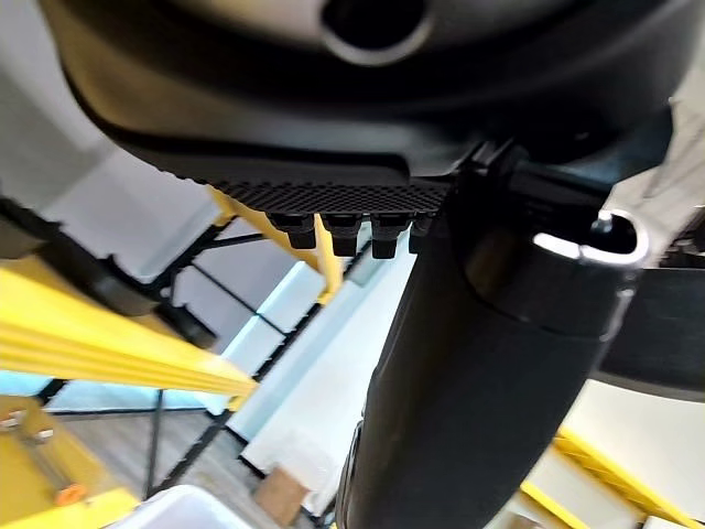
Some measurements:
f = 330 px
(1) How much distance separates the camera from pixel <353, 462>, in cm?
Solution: 8.8cm
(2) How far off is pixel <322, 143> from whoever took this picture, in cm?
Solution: 5.7cm
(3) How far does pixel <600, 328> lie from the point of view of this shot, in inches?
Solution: 2.1in
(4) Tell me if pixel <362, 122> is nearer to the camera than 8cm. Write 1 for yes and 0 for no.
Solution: 1
